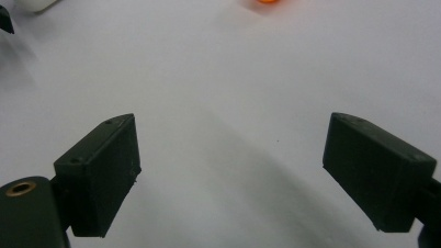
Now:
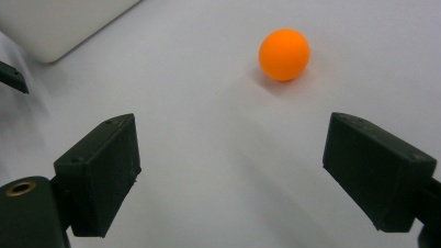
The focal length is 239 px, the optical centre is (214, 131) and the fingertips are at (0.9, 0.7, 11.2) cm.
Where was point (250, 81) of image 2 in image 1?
[239, 7]
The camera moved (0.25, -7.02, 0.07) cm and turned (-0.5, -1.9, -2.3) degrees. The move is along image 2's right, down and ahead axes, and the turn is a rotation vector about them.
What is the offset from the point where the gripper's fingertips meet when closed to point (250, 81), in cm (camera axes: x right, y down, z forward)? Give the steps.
Match in image 1: (239, 7)
Lens distortion: small
Without the rotation = (239, 7) rotated by (0.5, 1.9, 2.3) degrees = (252, 5)
Parallax in y = 5 - 81 = -76 px
Pixels from centre = 5 - 131 = -126 px
Depth = (focal length × move down - pixels from centre × move ahead) / parallax = (239 × (-7.02) - (-126) × 0.07) / (-76) = (-1677.78 - (-8.82)) / (-76) = -1668.96 / (-76) = 22.0 cm
Right of the camera = (x - centre x) × depth / focal length = (250 - 214) × 22.0 / 239 = 3.3 cm
Down from the camera = (y - centre y) × depth / focal length = (81 - 131) × 22.0 / 239 = -4.6 cm
From the fingertips = (right, down, depth) - fingertips = (3.3, -4.6, 22.0) - (0.9, 0.7, 11.2) = (2.4, -5.3, 10.8) cm
Would the fingertips close on that exact spot? no
